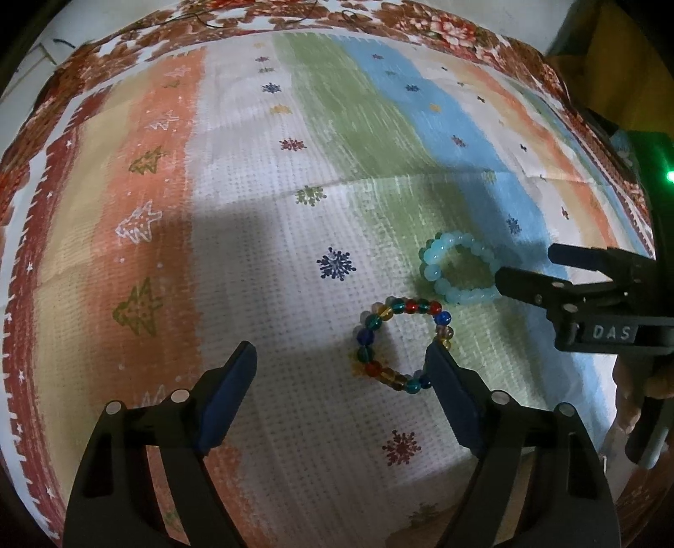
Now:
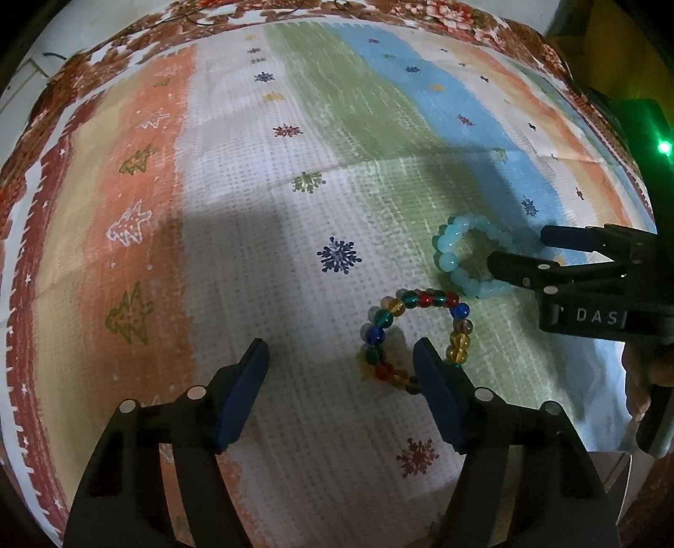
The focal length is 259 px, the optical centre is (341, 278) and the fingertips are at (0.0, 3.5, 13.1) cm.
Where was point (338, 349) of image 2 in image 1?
[332, 348]
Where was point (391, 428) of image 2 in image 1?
[378, 421]
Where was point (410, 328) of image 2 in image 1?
[397, 332]
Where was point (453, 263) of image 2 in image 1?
[437, 273]
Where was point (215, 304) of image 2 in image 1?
[222, 303]
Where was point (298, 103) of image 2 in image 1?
[304, 117]
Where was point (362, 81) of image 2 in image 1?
[364, 98]
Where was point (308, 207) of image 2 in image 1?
[310, 219]
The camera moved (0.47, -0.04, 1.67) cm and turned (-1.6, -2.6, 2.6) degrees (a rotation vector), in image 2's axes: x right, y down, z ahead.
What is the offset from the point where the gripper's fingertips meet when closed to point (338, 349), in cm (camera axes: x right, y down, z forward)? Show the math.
In image 1: (332, 348)
Lens distortion: small
With the camera's turn undone = (332, 348) rotated by (1.6, 2.6, -2.6) degrees = (347, 340)
Shift in x = 347 − 338 = 9 px, too small to triangulate
Depth by eye ≈ 12.4 cm
Right of the camera = (x − centre x) × depth ÷ focal length = (338 − 341) × 12.4 ÷ 259 = -0.1 cm
Down from the camera = (y − centre y) × depth ÷ focal length = (349 − 278) × 12.4 ÷ 259 = 3.4 cm
Offset = (right, down, depth) − fingertips = (-0.1, 3.4, 12.4) − (0.0, 3.5, 13.1) = (-0.1, -0.1, -0.7) cm
Between the fingers? yes
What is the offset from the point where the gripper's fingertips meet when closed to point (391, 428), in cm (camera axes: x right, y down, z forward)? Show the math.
In image 1: (378, 421)
Lens distortion: too large to triangulate
Depth by eye ≈ 11.3 cm
Right of the camera ≈ 2.6 cm
Down from the camera ≈ 7.6 cm
Offset = (right, down, depth) − fingertips = (2.6, 7.6, 11.3) − (0.0, 3.5, 13.1) = (2.6, 4.1, -1.8) cm
Between the fingers? no
